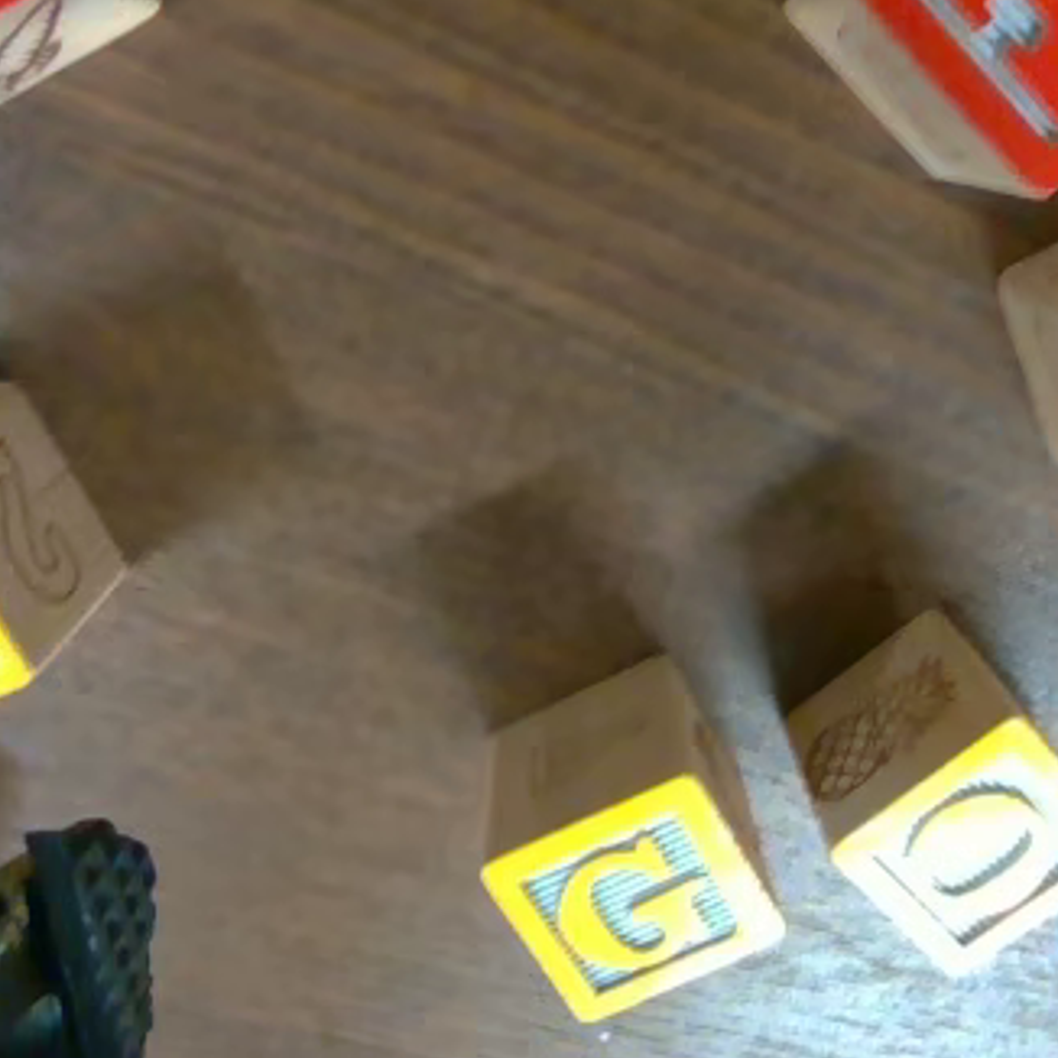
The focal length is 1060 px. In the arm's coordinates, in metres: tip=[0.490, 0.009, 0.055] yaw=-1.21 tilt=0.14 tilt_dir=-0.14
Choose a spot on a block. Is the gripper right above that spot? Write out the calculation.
Block: at (621, 874)
Where the gripper would land: (601, 597)
Gap right in the picture ≈ 0.001 m
Gap up in the picture ≈ -0.025 m
Picture right, in the arm's axes = (cos(yaw), sin(yaw)) = (cos(-1.21), sin(-1.21)) = (0.353, -0.936)
Picture up, in the arm's axes = (-sin(yaw), cos(yaw)) = (0.936, 0.353)
Move = gap right · picture right + gap up · picture up = 0.001 · (0.353, -0.936) + (-0.025) · (0.936, 0.353) = (-0.023, -0.010) m
Goal = tip + move = (0.490, 0.009) + (-0.023, -0.010) = (0.467, -0.001) m
Distance to move = √((-0.023)² + (-0.010)²) = 0.025 m
Lined up (within 0.02 m)? 0.025 ≥ 0.02, so no
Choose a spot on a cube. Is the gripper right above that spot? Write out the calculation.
Cube: at (975, 842)
Where the gripper would land: (601, 597)
Gap right in the picture ≈ 0.047 m
Gap up in the picture ≈ -0.023 m
Picture right, in the arm's axes = (cos(yaw), sin(yaw)) = (cos(-1.21), sin(-1.21)) = (0.353, -0.936)
Picture up, in the arm's axes = (-sin(yaw), cos(yaw)) = (0.936, 0.353)
Move = gap right · picture right + gap up · picture up = 0.047 · (0.353, -0.936) + (-0.023) · (0.936, 0.353) = (-0.005, -0.052) m
Goal = tip + move = (0.490, 0.009) + (-0.005, -0.052) = (0.485, -0.043) m
Distance to move = √((-0.005)² + (-0.052)²) = 0.052 m
Lined up (within 0.02 m)? 0.052 ≥ 0.02, so no
